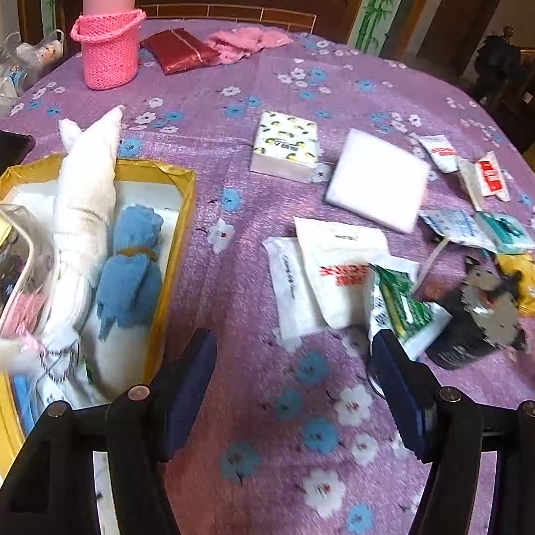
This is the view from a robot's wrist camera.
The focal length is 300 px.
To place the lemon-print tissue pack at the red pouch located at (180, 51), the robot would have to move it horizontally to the left in the image.
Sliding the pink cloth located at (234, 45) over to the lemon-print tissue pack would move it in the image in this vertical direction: down.
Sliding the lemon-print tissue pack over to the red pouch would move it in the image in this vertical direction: up.
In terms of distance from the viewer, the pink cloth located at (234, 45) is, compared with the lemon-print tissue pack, farther.
